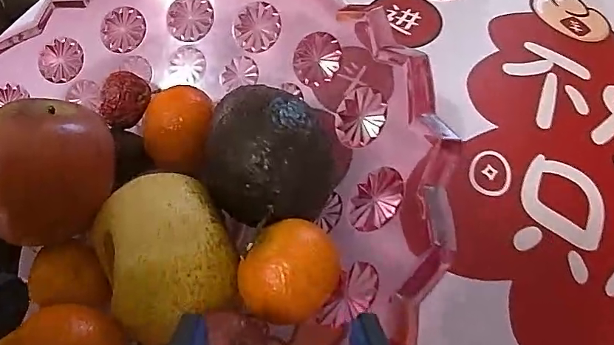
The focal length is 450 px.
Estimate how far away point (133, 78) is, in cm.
23.3
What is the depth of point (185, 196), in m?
0.167
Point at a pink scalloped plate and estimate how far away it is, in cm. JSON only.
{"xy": [224, 24], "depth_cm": 24.4}
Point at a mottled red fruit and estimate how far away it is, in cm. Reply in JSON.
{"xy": [126, 94], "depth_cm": 23.0}
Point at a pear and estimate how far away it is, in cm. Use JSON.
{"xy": [163, 247], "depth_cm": 15.6}
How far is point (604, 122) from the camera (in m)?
0.243
